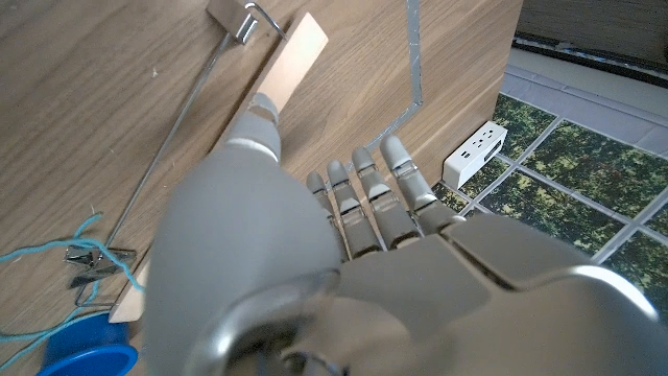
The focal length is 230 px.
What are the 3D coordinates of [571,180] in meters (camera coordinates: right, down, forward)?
(0.497, -0.025, 0.475)

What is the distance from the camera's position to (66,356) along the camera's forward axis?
223 millimetres

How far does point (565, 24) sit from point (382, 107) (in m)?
1.727

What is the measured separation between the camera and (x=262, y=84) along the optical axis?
0.199m

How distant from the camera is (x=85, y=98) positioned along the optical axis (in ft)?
0.524

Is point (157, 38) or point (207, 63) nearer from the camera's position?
point (157, 38)

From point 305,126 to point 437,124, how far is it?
0.279 meters

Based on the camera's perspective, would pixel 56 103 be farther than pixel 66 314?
No

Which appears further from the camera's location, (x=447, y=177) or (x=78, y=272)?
(x=447, y=177)

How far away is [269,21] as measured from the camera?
190 millimetres

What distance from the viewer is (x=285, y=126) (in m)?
0.256

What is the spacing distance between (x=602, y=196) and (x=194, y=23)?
68.6cm

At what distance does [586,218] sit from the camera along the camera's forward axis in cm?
43.7

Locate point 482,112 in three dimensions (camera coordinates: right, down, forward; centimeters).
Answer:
(32.9, -16.0, 49.6)

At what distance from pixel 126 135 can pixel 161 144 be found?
0.90 inches

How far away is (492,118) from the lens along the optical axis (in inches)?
23.16

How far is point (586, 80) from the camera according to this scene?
1.251 meters
